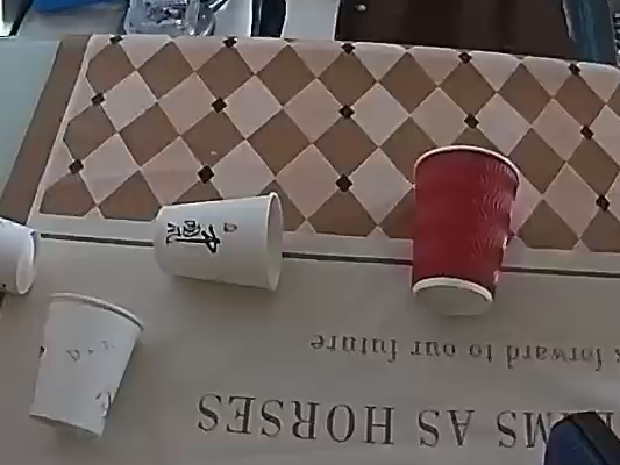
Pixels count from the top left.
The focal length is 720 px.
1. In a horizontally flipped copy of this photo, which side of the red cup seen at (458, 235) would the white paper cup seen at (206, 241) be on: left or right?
right
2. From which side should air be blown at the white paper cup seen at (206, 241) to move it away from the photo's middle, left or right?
right
